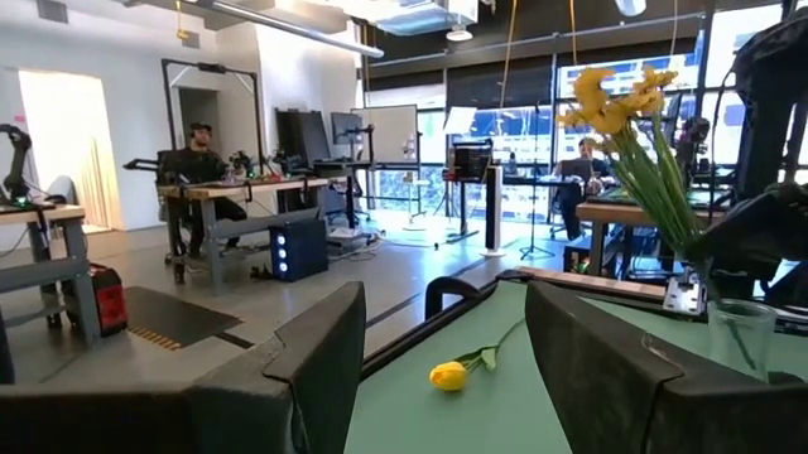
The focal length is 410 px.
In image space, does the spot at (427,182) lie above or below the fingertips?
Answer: above
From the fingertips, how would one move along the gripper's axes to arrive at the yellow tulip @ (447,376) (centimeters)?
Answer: right by 3.3, down by 25.4, forward by 27.8
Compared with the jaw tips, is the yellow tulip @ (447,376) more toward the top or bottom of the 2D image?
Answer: bottom
